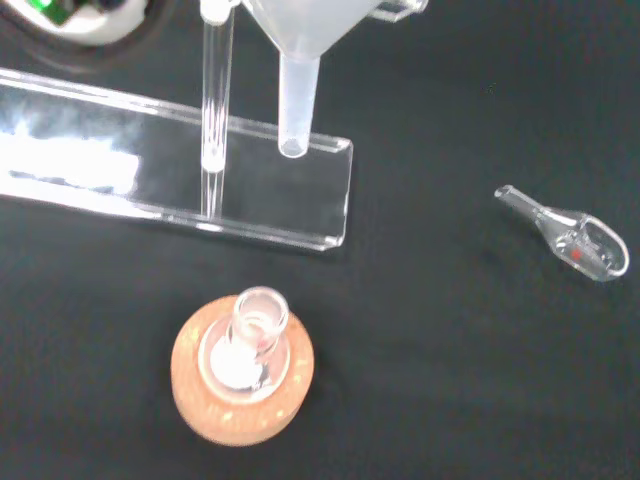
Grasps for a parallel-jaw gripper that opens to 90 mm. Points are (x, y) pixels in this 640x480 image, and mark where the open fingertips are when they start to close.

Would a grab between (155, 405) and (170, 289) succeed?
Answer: No

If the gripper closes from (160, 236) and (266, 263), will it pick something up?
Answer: No

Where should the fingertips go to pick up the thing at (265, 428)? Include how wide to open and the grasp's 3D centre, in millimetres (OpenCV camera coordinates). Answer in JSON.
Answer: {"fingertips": [[198, 307], [310, 329]], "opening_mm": 65, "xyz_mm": [-39, 44, 349]}

